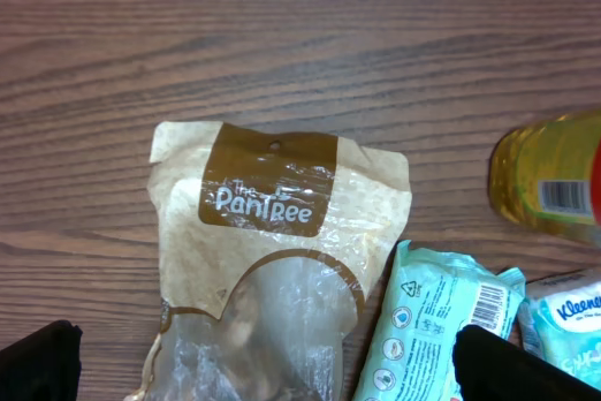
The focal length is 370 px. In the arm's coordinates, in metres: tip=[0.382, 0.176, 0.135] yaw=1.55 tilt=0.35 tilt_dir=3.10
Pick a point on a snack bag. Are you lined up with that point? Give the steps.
Snack bag: pixel (283, 205)
Spot straight below the gripper: (276, 251)
Offset right in the picture ~ 0.004 m
Offset up in the picture ~ 0.026 m
Picture right, in the arm's axes = (cos(yaw), sin(yaw)) = (cos(1.55), sin(1.55)) = (0.021, 1.000)
Picture up, in the arm's axes = (-sin(yaw), cos(yaw)) = (-1.000, 0.021)
Move = offset right * picture right + offset up * picture up = 0.004 * (0.021, 1.000) + 0.026 * (-1.000, 0.021) = (-0.026, 0.005) m
Target = tip + move = (0.382, 0.176) + (-0.026, 0.005) = (0.356, 0.181) m
Distance to move = sqrt((-0.026)**2 + 0.005**2) = 0.026 m
Lined up (within 0.02 m)? 0.026 >= 0.02, so no
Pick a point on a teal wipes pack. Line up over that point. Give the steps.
Teal wipes pack: pixel (447, 294)
Spot straight below the gripper: (276, 251)
Offset right in the picture ~ 0.100 m
Offset up in the picture ~ -0.026 m
Picture right, in the arm's axes = (cos(yaw), sin(yaw)) = (cos(1.55), sin(1.55)) = (0.021, 1.000)
Picture up, in the arm's axes = (-sin(yaw), cos(yaw)) = (-1.000, 0.021)
Move = offset right * picture right + offset up * picture up = 0.100 * (0.021, 1.000) + (-0.026) * (-1.000, 0.021) = (0.028, 0.099) m
Target = tip + move = (0.382, 0.176) + (0.028, 0.099) = (0.410, 0.275) m
Distance to move = sqrt(0.028**2 + 0.099**2) = 0.103 m
Lined up before the move (within 0.02 m)? 0.103 >= 0.02, so no
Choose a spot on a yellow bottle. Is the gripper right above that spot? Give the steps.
Yellow bottle: pixel (570, 160)
Spot straight below the gripper: (276, 251)
Offset right in the picture ~ 0.131 m
Offset up in the picture ~ 0.050 m
Picture right, in the arm's axes = (cos(yaw), sin(yaw)) = (cos(1.55), sin(1.55)) = (0.021, 1.000)
Picture up, in the arm's axes = (-sin(yaw), cos(yaw)) = (-1.000, 0.021)
Move = offset right * picture right + offset up * picture up = 0.131 * (0.021, 1.000) + 0.050 * (-1.000, 0.021) = (-0.047, 0.132) m
Target = tip + move = (0.382, 0.176) + (-0.047, 0.132) = (0.335, 0.308) m
Distance to move = sqrt((-0.047)**2 + 0.132**2) = 0.140 m
Lined up (within 0.02 m)? 0.140 >= 0.02, so no
